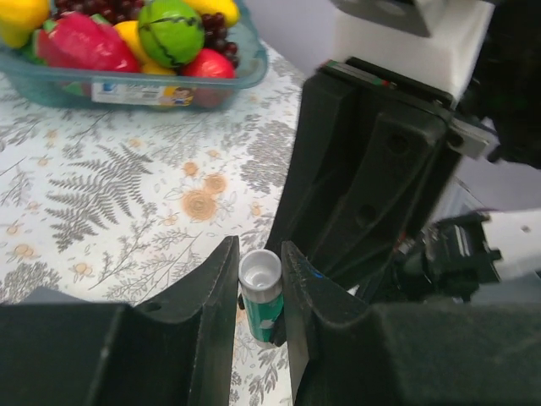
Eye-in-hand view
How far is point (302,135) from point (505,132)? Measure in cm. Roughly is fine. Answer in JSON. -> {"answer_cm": 14}
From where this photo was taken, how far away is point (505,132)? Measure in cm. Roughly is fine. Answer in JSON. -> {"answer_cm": 20}
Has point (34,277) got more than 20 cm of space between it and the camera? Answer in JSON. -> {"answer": true}
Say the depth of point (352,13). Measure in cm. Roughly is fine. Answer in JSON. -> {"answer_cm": 13}
